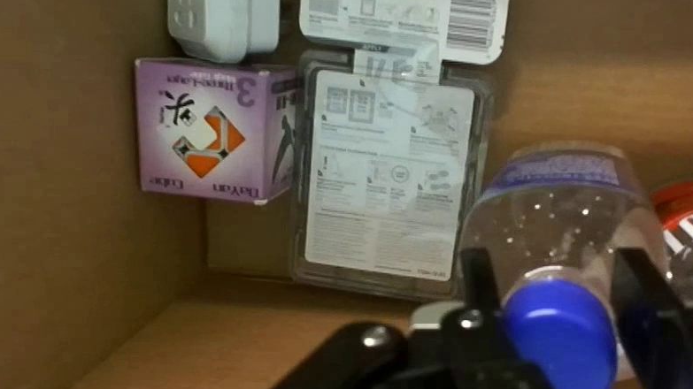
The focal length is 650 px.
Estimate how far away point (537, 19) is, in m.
0.325
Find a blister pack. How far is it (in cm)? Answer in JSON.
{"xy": [391, 169], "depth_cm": 33.4}
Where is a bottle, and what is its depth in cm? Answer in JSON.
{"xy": [568, 218], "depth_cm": 19.0}
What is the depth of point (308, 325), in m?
0.334
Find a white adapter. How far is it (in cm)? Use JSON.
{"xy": [223, 2], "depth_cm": 28.5}
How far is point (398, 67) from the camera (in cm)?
31.9
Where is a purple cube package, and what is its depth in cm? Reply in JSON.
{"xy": [201, 129], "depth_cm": 29.5}
